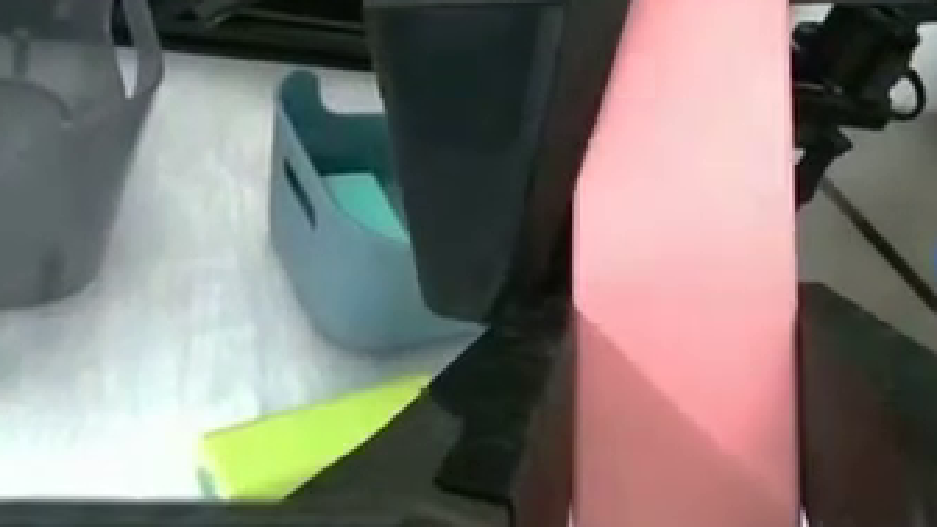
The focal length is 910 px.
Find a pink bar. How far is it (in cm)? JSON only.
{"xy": [687, 483], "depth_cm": 9.1}
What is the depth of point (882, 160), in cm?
266.8
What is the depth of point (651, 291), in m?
0.10
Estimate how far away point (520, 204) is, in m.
0.10
